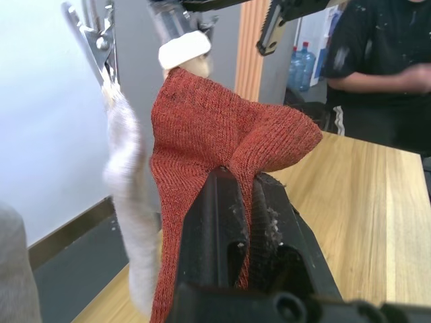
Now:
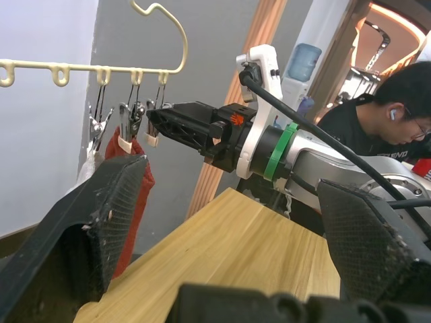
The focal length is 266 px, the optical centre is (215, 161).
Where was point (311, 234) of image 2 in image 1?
[377, 147]
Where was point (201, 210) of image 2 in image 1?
hidden
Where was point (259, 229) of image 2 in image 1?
[314, 154]
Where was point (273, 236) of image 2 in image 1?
[331, 157]
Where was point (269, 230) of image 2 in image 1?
[326, 152]
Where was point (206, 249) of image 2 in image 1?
hidden
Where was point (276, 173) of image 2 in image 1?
moved
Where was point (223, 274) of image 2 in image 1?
hidden
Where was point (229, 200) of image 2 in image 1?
hidden
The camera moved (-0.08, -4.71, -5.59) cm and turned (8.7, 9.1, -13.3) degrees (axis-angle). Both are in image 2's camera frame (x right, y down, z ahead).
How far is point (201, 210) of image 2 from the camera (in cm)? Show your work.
Match in image 1: hidden, so can't triangulate
Estimated depth ≈ 55.2 cm
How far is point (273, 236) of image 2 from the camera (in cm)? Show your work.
Match in image 1: (331, 157)
Lens distortion: small
Corrected for the turn = (331, 157) rotated by (-8.7, -9.1, 13.3) degrees = (279, 218)
Shift in y = 218 - 236 = -18 px
Pixels from centre = 218 - 161 = 57 px
Depth = (focal length · move down - pixels from centre · move ahead) / shift = (266 · (-4.71) - 57 · (-5.59)) / (-18) = (-1252.86 - (-318.63)) / (-18) = -934.23 / (-18) = 51.9 cm
